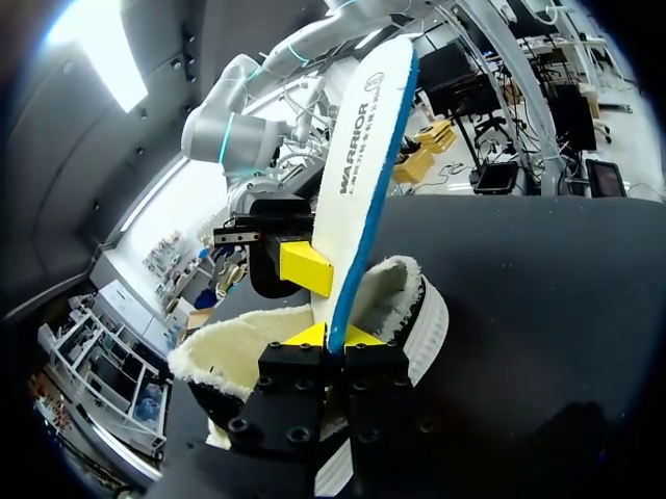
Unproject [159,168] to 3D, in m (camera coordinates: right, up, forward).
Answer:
(-3.560, 1.531, 3.223)

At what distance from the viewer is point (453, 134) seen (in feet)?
7.499

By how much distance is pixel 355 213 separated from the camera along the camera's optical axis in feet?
0.331

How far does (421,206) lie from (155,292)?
16.893 ft

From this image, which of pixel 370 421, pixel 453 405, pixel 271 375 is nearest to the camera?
pixel 370 421

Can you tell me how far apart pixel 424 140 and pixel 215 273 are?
101.81 inches

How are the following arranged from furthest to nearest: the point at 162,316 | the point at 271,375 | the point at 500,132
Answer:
the point at 162,316, the point at 500,132, the point at 271,375

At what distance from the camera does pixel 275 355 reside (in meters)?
0.076

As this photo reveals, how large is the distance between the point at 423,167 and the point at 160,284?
5.216m

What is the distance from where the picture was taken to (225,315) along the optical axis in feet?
1.552

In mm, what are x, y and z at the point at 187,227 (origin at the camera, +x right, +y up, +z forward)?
(-3112, 361, 3903)

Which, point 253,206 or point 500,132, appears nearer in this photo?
point 253,206

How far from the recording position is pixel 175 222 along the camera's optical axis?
3.749 meters

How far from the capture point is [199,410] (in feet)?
0.774

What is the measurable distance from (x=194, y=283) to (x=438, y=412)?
4745 mm

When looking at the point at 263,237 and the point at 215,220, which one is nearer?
the point at 263,237

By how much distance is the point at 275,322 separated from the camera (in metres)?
0.132

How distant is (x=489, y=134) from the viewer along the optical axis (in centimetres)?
169.3

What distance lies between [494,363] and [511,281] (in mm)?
65

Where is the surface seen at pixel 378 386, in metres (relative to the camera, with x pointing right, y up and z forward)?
(0.015, -0.051, 0.066)

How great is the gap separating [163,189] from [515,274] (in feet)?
16.835

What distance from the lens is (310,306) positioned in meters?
0.153

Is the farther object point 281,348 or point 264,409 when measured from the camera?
point 281,348
